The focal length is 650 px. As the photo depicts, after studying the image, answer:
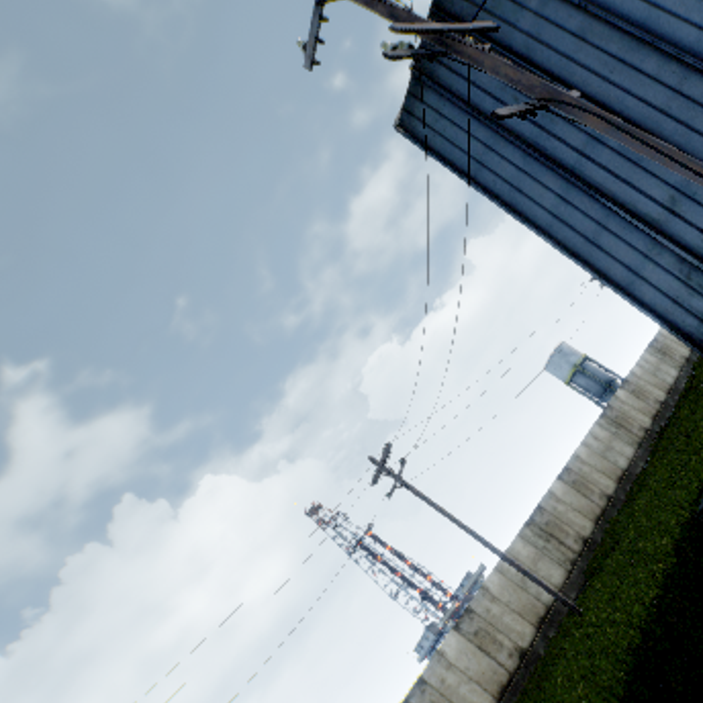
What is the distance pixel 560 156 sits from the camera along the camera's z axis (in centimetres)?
1326

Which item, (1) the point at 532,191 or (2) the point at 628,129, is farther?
(1) the point at 532,191

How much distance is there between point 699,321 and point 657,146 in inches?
257

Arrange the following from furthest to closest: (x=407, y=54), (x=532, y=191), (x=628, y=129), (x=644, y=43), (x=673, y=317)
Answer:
(x=532, y=191)
(x=673, y=317)
(x=644, y=43)
(x=407, y=54)
(x=628, y=129)

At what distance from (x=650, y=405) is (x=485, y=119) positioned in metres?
31.2

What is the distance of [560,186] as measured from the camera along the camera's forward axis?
13431 millimetres

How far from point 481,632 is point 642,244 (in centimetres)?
1862

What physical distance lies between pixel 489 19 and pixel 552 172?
3533 mm

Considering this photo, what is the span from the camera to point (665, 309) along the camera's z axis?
12265 millimetres

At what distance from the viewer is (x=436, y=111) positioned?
15.6 metres

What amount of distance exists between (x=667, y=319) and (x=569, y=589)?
63.2 feet

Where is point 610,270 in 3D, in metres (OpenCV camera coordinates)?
(5.42, -1.70, 13.01)

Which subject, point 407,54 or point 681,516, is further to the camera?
point 681,516

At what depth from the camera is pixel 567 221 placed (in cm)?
1352

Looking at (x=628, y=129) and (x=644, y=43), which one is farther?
(x=644, y=43)

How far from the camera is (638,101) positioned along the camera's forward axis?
11.7 meters

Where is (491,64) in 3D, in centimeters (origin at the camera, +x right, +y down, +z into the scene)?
(161, -325, 730)

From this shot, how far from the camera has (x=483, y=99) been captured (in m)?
14.4

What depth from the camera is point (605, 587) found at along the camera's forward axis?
20098 millimetres

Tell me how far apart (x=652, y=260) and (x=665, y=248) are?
13.9 inches

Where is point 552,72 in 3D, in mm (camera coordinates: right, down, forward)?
(4129, -5677, 12925)

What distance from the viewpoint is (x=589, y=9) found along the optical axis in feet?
39.4

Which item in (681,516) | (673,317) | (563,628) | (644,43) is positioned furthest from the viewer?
(563,628)
